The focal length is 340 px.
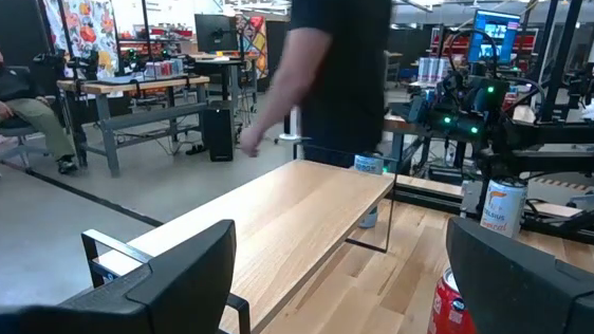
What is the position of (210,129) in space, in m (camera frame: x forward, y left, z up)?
(3.747, 0.927, 0.403)

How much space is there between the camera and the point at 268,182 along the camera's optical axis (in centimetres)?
56.6

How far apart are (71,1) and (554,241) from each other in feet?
18.16

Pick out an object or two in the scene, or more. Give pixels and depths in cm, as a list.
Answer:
- shelf [288,222]: 43.9 cm

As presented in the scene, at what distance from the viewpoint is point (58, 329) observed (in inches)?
1.65

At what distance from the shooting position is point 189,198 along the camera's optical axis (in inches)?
112.50

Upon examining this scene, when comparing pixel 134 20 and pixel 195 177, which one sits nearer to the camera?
pixel 195 177

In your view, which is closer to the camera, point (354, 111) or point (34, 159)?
point (354, 111)

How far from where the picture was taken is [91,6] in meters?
4.61

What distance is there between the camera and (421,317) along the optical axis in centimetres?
47.4

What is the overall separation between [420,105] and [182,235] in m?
0.53

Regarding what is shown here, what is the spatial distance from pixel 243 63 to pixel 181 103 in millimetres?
1035

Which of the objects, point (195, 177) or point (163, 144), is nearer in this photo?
point (195, 177)

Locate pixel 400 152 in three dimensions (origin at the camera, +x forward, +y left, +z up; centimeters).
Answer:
(187.3, -56.9, 7.8)

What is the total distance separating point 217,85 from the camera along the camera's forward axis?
473.1cm

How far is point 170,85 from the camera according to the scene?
345.1 cm

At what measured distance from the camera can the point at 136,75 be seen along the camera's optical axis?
11.239ft

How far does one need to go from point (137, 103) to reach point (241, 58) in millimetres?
1581
